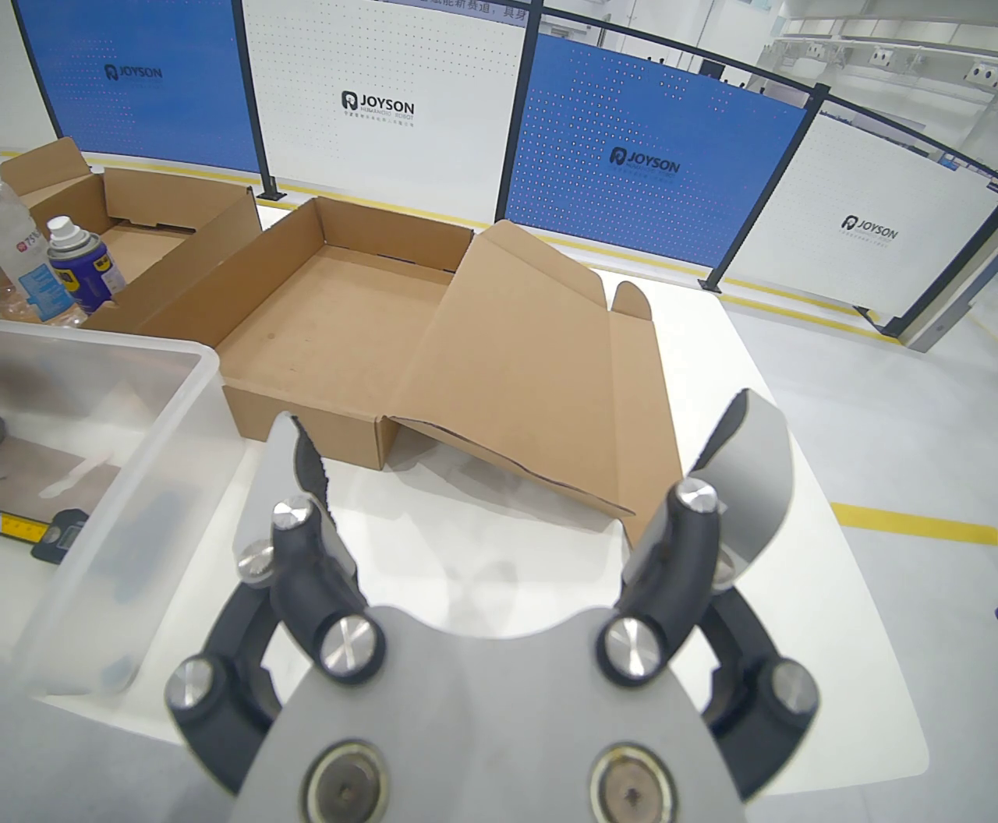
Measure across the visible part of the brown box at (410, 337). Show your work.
Real size ≈ 48.5 cm
Edge pixels: (193, 278), (669, 409)
Size in the image = √((669 - 193)² + (409 - 278)²) = 494 px
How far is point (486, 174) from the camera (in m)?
2.197
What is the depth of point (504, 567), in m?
0.269
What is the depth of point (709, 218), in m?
2.217
